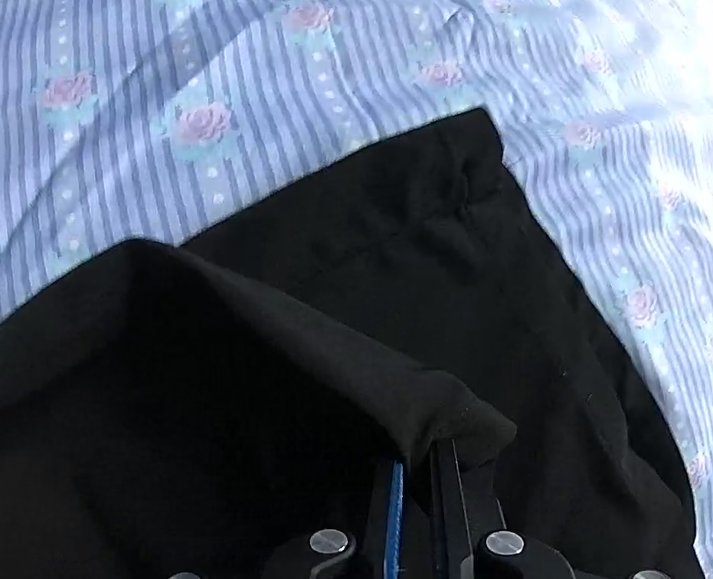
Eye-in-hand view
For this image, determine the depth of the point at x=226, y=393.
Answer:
128 mm.
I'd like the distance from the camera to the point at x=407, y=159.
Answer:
157 mm.
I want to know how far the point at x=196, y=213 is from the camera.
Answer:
148 mm.
